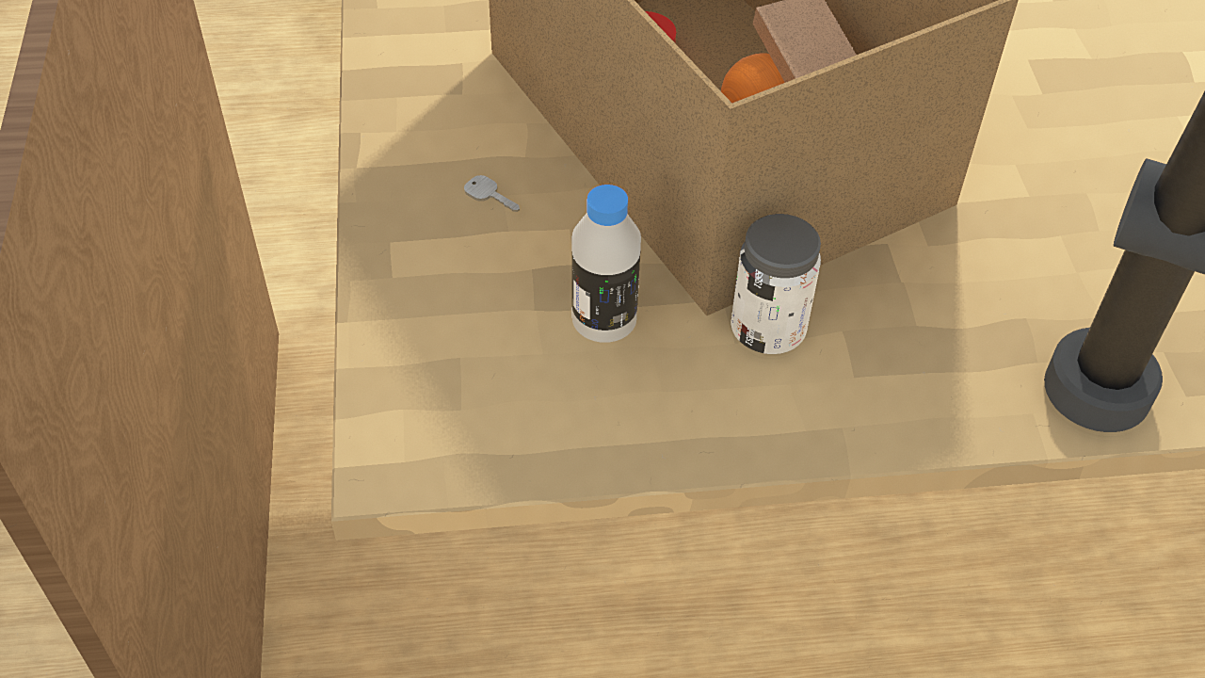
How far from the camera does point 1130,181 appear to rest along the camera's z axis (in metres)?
1.235

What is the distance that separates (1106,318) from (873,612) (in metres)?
0.894

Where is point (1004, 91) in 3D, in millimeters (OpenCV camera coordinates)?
(379, -233, 1310)

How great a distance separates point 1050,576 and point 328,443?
3.305 ft

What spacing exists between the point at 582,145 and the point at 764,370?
27.5 centimetres

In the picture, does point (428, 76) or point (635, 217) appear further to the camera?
point (428, 76)

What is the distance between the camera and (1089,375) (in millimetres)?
1044

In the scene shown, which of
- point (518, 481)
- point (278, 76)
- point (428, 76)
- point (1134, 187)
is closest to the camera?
point (1134, 187)

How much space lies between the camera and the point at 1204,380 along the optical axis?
1093 millimetres

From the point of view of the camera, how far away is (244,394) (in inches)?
69.76

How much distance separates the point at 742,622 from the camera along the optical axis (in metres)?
1.803

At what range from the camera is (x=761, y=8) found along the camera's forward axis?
1210mm

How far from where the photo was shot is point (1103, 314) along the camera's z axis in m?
1.007

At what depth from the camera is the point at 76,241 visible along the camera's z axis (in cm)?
109.1

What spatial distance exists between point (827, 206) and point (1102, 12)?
18.90 inches

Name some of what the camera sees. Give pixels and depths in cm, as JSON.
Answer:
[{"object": "bottle", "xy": [605, 267], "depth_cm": 104.0}]

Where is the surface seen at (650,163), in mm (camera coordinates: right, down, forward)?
(39, -140, 1108)
